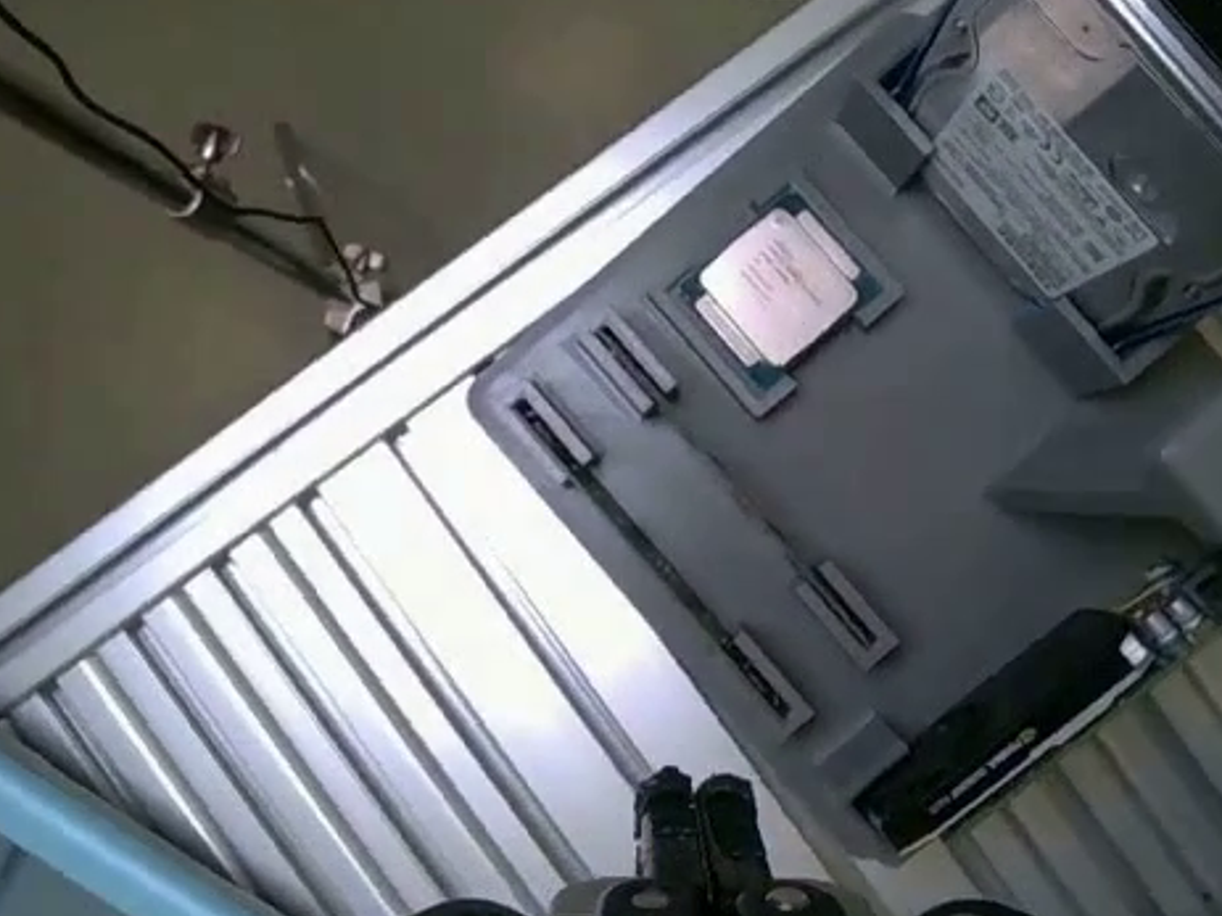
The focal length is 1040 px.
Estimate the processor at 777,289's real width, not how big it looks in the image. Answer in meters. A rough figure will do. Approximately 0.05 m.
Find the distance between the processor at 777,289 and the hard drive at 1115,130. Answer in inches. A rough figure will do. Approximately 5 in.
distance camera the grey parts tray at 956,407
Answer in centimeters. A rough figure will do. Approximately 35 cm.
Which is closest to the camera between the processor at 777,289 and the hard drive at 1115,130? The hard drive.
